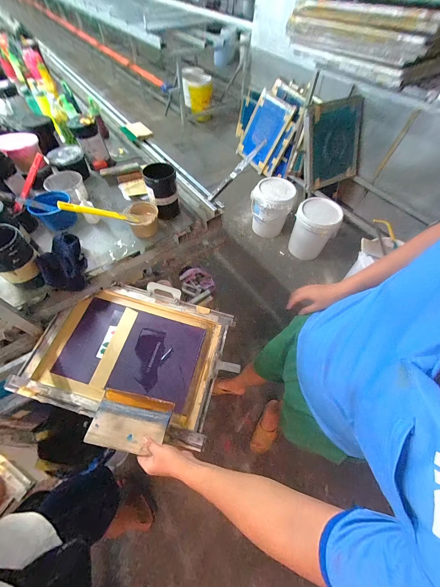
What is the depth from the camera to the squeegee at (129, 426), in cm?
56.4
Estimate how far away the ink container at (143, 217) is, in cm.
78.0
